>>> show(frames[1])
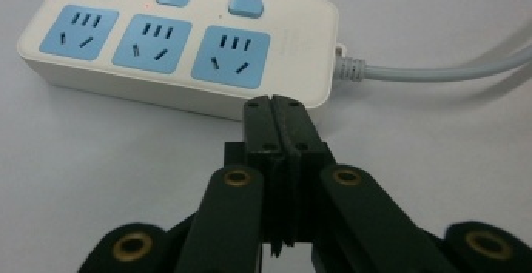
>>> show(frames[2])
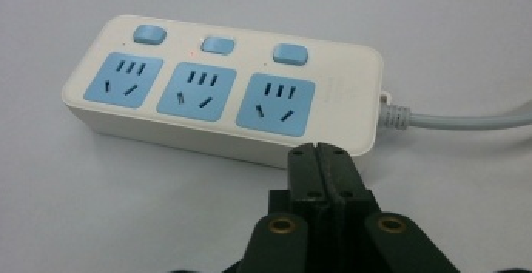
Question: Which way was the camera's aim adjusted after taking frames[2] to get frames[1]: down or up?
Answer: Down

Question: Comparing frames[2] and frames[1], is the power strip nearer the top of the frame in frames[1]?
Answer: Yes

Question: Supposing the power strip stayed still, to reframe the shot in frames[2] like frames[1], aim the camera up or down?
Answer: Down

